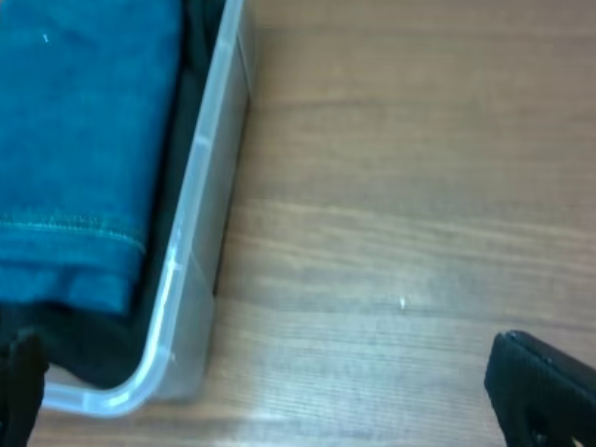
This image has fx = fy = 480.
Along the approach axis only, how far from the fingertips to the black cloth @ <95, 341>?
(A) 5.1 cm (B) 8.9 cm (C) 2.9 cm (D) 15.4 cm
D
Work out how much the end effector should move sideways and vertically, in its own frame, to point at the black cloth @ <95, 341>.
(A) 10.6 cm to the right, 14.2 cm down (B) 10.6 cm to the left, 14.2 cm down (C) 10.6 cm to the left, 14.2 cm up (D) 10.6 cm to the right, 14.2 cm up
B
